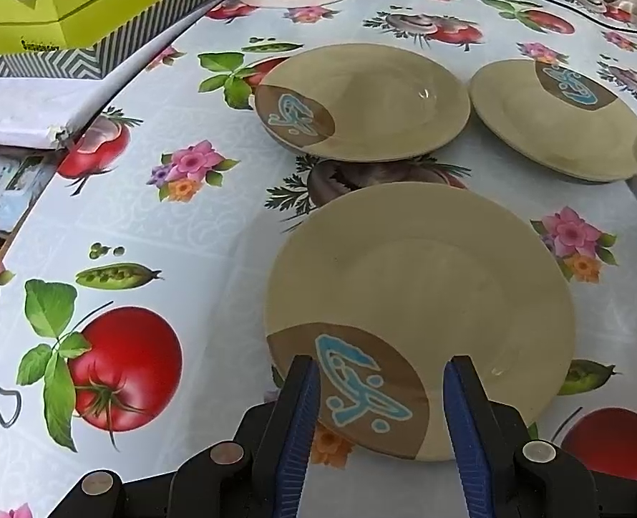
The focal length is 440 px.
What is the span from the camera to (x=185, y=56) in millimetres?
372

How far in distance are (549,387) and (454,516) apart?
70 millimetres

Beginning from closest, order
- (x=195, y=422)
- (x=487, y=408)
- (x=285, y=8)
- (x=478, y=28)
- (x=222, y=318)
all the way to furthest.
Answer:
1. (x=487, y=408)
2. (x=195, y=422)
3. (x=222, y=318)
4. (x=478, y=28)
5. (x=285, y=8)

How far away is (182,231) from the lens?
248mm

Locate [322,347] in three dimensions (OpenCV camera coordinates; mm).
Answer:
(1, 39, 194)

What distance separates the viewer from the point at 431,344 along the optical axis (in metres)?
0.196

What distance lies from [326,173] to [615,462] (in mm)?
229

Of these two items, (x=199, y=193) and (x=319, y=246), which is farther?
(x=199, y=193)

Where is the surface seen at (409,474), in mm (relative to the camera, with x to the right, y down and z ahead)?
(35, 90, 165)

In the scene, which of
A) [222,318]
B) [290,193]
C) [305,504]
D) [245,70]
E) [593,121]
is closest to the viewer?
[305,504]

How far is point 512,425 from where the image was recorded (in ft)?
0.276

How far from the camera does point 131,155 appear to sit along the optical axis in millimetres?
291

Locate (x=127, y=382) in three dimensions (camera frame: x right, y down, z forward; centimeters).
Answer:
(-9.5, 5.9, 19.6)

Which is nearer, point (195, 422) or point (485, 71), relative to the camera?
point (195, 422)

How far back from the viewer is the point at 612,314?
0.657 ft

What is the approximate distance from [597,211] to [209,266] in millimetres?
242

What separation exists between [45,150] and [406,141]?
1.033ft

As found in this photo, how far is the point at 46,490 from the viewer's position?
0.163 metres

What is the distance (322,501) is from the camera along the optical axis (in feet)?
0.529

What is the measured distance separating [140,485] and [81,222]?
0.225 metres

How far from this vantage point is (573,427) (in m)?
0.169

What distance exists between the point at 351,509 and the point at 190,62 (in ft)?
1.211

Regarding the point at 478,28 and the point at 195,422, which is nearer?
the point at 195,422
